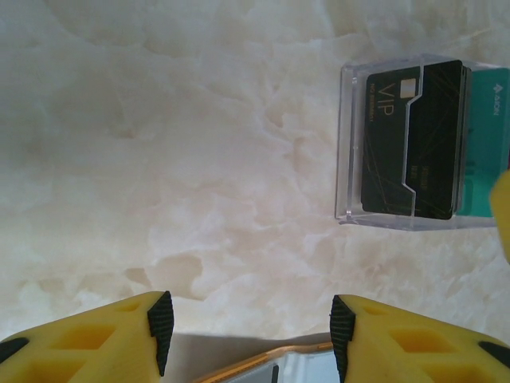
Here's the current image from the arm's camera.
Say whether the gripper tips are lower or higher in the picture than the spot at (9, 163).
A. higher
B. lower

B

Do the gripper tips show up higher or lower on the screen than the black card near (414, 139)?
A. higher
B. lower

B

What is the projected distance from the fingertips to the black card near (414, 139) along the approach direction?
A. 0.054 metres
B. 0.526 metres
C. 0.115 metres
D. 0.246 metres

C

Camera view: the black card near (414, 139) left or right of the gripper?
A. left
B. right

B

